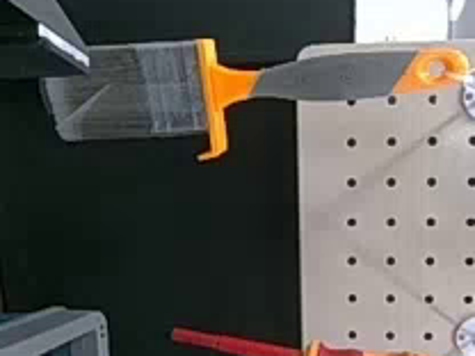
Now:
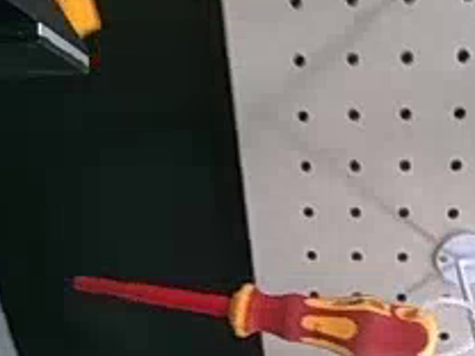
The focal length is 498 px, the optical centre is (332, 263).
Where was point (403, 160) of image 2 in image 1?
[428, 257]
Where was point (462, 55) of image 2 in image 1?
[471, 181]
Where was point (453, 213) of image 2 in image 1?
[468, 299]
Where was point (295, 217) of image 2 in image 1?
[341, 303]
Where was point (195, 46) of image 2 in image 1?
[271, 171]
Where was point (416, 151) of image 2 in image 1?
[439, 250]
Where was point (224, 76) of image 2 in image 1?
[292, 193]
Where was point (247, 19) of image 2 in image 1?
[315, 153]
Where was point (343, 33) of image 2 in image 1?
[385, 164]
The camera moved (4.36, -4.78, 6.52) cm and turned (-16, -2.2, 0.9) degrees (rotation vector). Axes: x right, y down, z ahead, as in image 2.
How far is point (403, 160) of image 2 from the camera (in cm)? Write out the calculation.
Same point in image 1: (428, 257)
Lens distortion: small
With the camera's turn undone = (428, 257) rotated by (16, 2.2, -0.9) degrees = (452, 111)
Parallax in x = 452 − 403 = 49 px
Pixels from centre = 452 − 332 = 120 px
Depth = (focal length × move right − pixels from centre × move ahead) ÷ parallax = (498 × 4.36 − 120 × 6.52) ÷ 49 = (2171.28 − 782.4) ÷ 49 = 1388.88 ÷ 49 = 28.3 cm
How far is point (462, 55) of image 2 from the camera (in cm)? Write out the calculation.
Same point in image 1: (471, 181)
Lens distortion: small
With the camera's turn undone = (471, 181) rotated by (16, 2.2, -0.9) degrees = (503, 22)
Parallax in x = 503 − 462 = 41 px
Pixels from centre = 503 − 332 = 171 px
Depth = (focal length × move right − pixels from centre × move ahead) ÷ parallax = (498 × 4.36 − 171 × 6.52) ÷ 41 = (2171.28 − 1114.92) ÷ 41 = 1056.36 ÷ 41 = 25.8 cm
